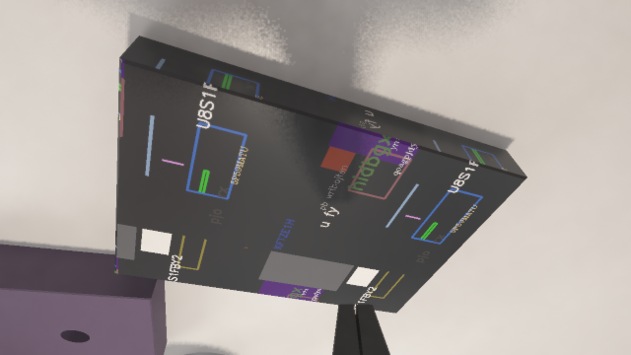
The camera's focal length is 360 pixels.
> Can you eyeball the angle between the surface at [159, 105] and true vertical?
Roughly 90°.
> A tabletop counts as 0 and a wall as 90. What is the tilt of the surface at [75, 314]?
Roughly 0°.
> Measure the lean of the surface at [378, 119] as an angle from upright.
Roughly 0°.
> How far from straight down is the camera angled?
Roughly 41°.
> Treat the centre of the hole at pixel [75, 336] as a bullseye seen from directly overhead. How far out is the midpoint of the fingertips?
Roughly 0.144 m.
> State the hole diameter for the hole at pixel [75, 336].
Roughly 0.013 m.
